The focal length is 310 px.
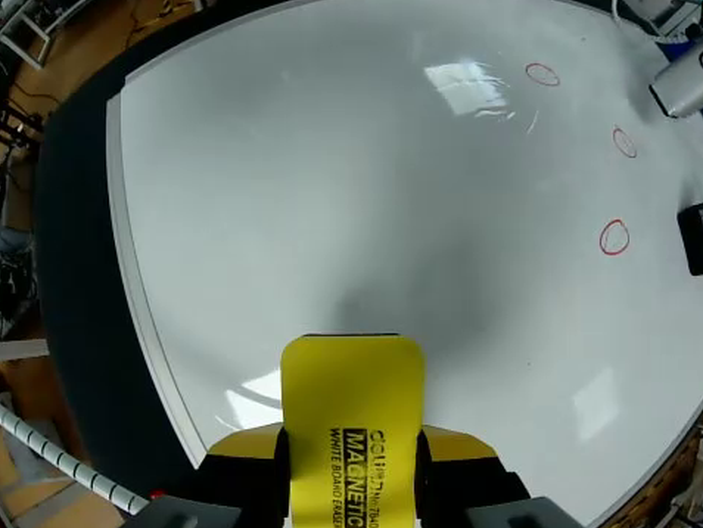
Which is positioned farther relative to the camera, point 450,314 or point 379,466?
point 450,314

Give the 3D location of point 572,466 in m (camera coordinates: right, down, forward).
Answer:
(0.176, 0.153, 0.158)

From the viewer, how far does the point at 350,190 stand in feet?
0.616

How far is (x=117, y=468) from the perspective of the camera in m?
0.158

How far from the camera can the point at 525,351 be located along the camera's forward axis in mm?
173

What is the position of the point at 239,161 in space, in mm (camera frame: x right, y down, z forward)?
(-74, -70, 191)

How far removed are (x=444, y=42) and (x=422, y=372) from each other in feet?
0.863

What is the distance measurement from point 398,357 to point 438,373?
9.2 centimetres

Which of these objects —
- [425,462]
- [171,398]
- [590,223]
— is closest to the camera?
[425,462]

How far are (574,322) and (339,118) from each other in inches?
8.48

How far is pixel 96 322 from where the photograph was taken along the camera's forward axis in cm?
17.6

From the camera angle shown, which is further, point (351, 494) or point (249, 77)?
point (249, 77)

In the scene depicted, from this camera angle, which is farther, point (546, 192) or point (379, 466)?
point (546, 192)

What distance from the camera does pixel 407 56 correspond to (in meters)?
0.206

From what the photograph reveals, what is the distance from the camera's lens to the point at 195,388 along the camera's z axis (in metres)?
0.169

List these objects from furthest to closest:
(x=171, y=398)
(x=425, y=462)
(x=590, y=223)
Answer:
(x=590, y=223) > (x=171, y=398) > (x=425, y=462)

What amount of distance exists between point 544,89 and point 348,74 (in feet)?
0.567

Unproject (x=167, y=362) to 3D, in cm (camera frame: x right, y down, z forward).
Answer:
(-12.2, 6.1, 17.1)

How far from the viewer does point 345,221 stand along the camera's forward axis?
18.5 centimetres

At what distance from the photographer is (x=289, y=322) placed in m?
0.176

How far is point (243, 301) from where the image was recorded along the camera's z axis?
6.98 inches

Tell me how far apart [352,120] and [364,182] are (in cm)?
4.8

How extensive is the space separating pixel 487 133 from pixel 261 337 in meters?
0.205
